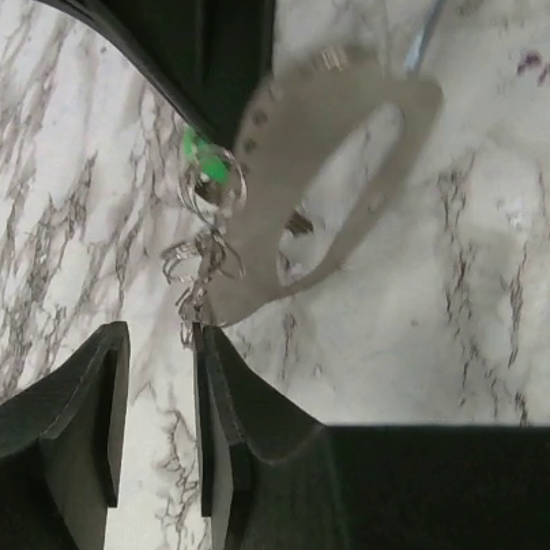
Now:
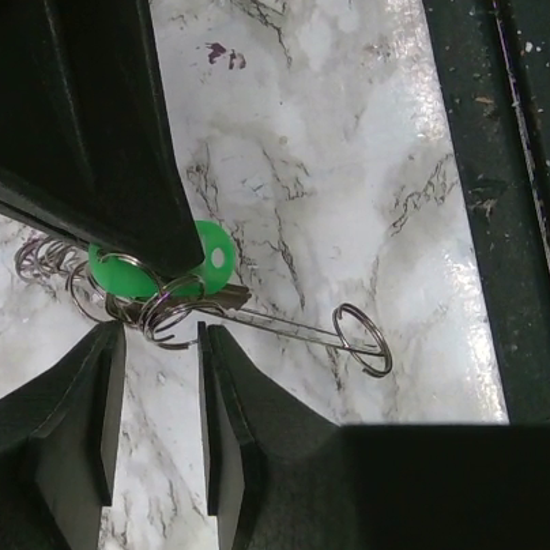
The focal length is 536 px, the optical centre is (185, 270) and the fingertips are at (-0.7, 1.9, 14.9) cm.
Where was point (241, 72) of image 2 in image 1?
out of view
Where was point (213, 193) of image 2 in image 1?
[457, 207]
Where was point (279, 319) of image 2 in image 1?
[475, 366]
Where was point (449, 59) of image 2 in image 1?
out of view
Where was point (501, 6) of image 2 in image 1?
out of view
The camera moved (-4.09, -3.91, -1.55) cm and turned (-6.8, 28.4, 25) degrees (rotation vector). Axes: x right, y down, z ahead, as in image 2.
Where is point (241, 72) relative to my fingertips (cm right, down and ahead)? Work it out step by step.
Match in image 1: out of view, so can't triangulate
Estimated depth ≈ 25.3 cm
Right of the camera = (x - centre x) * depth / focal length = (241 - 185) * 25.3 / 536 = 2.6 cm
Down from the camera = (y - centre y) * depth / focal length = (72 - 270) * 25.3 / 536 = -9.3 cm
Offset = (right, down, depth) - fingertips = (2.6, -9.3, 25.3) - (-0.7, 1.9, 14.9) = (3.3, -11.2, 10.4) cm
Between the fingers? no
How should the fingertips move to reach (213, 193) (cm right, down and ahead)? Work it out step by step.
Match in image 1: (457, 207)
Lens distortion: small
Corrected for the turn = (457, 207) rotated by (6.8, -28.4, -25) degrees = (121, 104)
Disparity in x = 121 - 213 = -92 px
Pixels from centre = 121 - 185 = -64 px
Depth = (focal length * move right - pixels from centre * move ahead) / disparity = (536 * (-4.09) - (-64) * (-1.55)) / (-92) = (-2192.24 - 99.2) / (-92) = -2291.44 / (-92) = 24.9 cm
Right of the camera = (x - centre x) * depth / focal length = (213 - 185) * 24.9 / 536 = 1.3 cm
Down from the camera = (y - centre y) * depth / focal length = (193 - 270) * 24.9 / 536 = -3.6 cm
Offset = (right, down, depth) - fingertips = (1.3, -3.6, 24.9) - (-0.7, 1.9, 14.9) = (2.0, -5.5, 10.0) cm
Between the fingers? no
